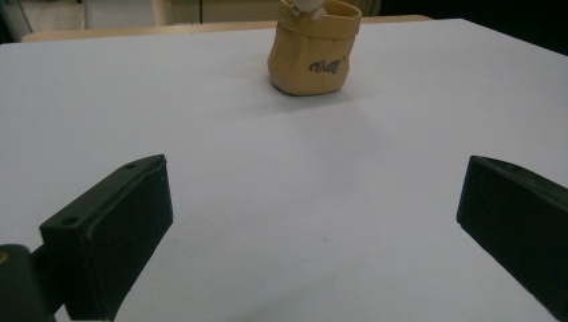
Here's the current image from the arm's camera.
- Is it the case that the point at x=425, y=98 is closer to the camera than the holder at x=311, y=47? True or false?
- False.
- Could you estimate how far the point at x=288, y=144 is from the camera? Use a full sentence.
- From the lens, the point at x=288, y=144 is about 23.0 centimeters away.
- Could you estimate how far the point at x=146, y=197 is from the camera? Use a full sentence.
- The image puts the point at x=146, y=197 at a depth of 7.7 centimeters.
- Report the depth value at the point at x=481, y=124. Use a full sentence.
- In camera coordinates, the point at x=481, y=124 has a depth of 29.0 centimeters.
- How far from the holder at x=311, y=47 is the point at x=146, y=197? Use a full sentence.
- A string stretched from the point at x=146, y=197 to the holder at x=311, y=47 would measure 22.0 centimeters.
